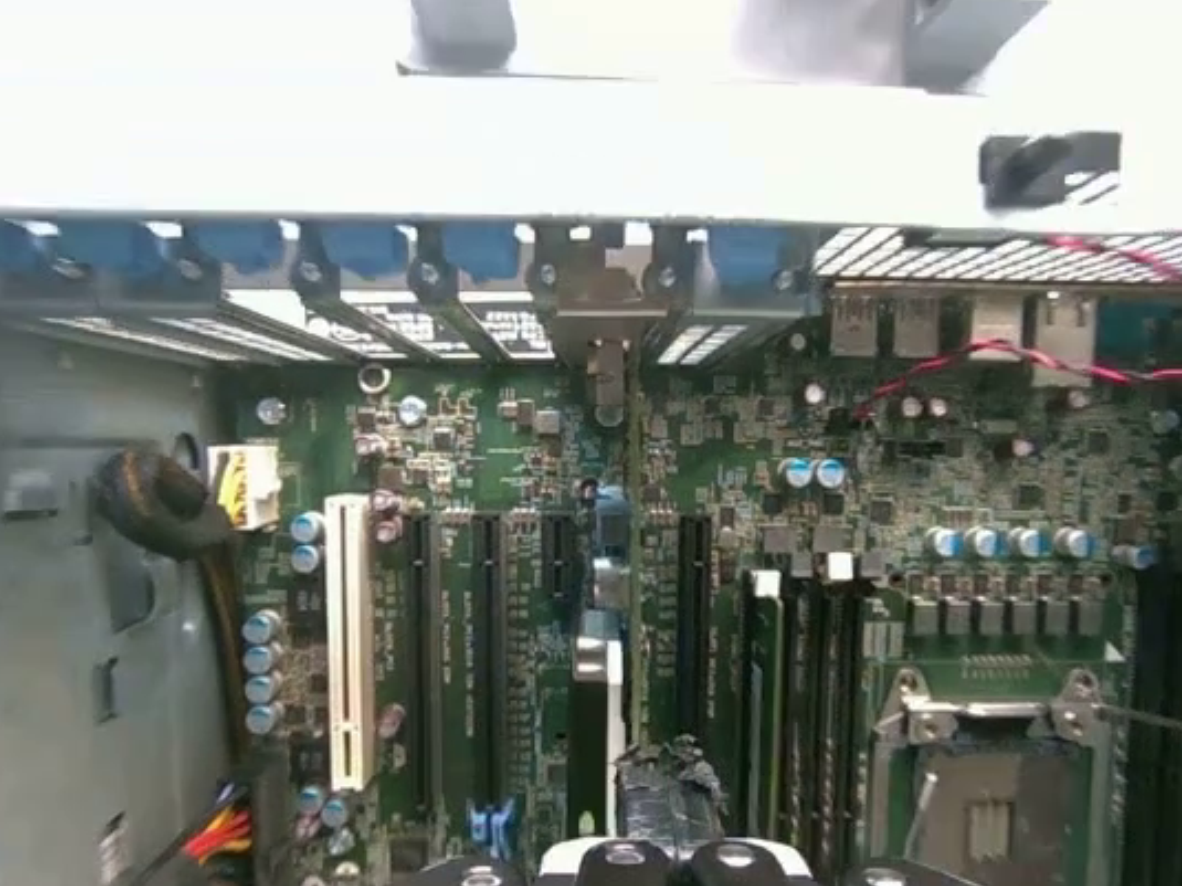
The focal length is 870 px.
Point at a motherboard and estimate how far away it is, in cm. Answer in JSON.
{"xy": [787, 586], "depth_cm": 25.2}
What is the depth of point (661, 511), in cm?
26.3
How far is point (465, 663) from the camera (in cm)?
26.5
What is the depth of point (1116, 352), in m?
0.260
